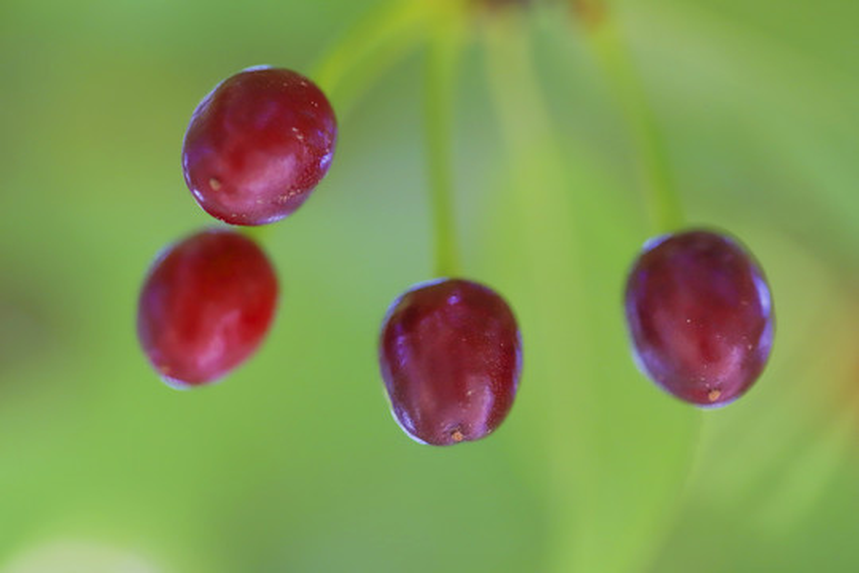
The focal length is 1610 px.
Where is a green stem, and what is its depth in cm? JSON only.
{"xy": [441, 139], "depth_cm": 10.2}
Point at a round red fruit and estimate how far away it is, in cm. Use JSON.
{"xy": [699, 317], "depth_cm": 8.6}
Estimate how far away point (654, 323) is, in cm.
8.7
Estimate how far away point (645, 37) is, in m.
0.135
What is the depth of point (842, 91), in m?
0.123
